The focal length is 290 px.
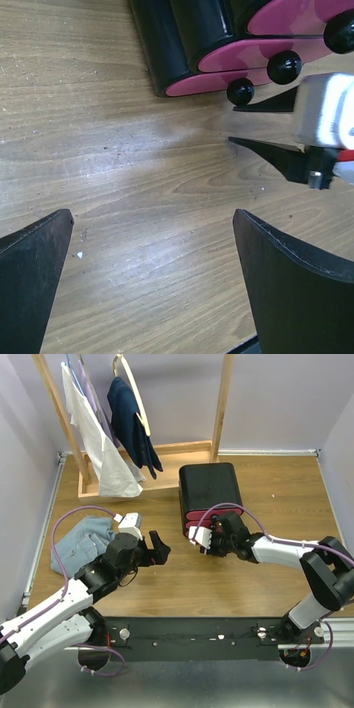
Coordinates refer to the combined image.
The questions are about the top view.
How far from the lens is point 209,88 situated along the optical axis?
0.321 metres

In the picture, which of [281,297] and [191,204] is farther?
[191,204]

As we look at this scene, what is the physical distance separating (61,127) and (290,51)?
0.712 ft

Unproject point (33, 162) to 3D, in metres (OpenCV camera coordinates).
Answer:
(-0.123, -0.012, 0.241)

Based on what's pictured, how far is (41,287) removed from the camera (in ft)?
0.363

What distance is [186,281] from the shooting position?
0.299 meters

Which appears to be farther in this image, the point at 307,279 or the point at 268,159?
the point at 268,159

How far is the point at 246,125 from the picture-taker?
370mm

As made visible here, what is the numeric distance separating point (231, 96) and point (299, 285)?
26.8cm

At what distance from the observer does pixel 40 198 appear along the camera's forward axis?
0.788ft

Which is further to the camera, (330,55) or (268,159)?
(330,55)

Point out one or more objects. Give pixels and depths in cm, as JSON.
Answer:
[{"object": "desk", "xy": [74, 147], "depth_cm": 26.0}]

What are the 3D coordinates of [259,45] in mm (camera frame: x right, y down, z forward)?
(65, -104, 230)

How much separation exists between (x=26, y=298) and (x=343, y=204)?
46.6 cm

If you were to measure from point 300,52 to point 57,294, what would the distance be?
1.009ft

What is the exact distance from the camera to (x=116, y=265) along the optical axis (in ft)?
0.870

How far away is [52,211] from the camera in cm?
24.4

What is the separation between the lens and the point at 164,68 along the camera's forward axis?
268mm
